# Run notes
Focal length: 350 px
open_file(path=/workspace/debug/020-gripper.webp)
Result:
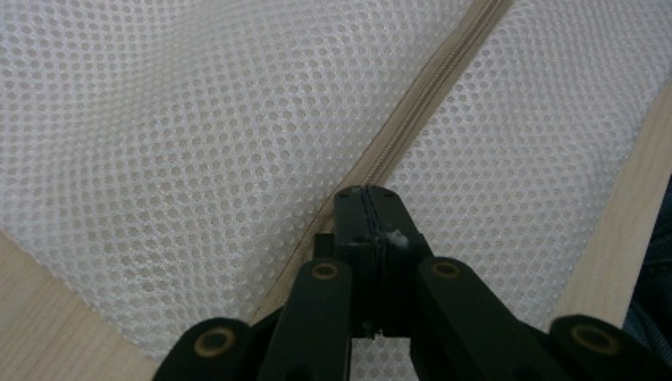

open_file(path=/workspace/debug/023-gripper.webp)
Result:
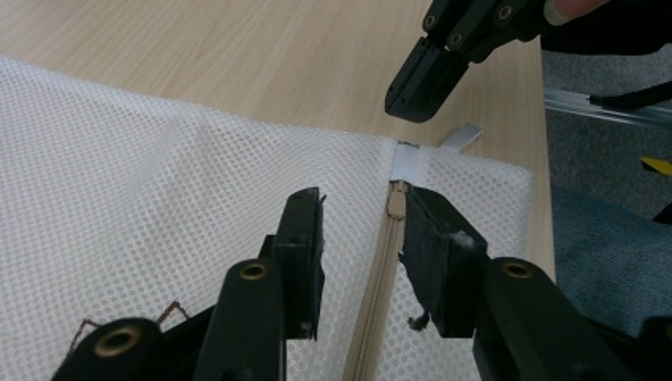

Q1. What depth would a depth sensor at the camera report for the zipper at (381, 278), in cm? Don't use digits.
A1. Seventeen centimetres

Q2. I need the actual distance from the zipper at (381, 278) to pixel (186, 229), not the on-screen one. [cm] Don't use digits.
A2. Eleven centimetres

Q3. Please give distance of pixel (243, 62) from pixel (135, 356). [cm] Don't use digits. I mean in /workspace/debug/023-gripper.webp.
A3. Twenty-four centimetres

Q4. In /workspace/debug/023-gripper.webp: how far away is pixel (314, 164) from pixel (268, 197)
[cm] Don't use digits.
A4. Three centimetres

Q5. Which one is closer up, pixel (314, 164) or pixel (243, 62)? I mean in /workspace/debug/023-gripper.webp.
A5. Pixel (314, 164)

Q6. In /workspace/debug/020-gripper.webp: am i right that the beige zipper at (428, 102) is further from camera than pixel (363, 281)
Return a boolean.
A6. True

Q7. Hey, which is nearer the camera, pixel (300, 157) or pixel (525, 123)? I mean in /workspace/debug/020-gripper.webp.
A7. Pixel (300, 157)

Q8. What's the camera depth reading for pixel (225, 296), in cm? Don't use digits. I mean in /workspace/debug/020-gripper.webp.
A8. Nine centimetres

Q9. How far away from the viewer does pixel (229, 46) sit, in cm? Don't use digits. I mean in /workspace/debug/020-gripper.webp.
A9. Thirteen centimetres

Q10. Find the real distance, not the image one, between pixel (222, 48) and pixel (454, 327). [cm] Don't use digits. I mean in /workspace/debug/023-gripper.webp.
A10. Twenty-seven centimetres

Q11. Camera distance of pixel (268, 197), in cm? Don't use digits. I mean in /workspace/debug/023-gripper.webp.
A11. Nineteen centimetres

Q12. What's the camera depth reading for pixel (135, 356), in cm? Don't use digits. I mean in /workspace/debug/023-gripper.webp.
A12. Five centimetres

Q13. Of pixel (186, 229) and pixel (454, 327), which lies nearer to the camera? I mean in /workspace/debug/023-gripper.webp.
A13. Pixel (454, 327)

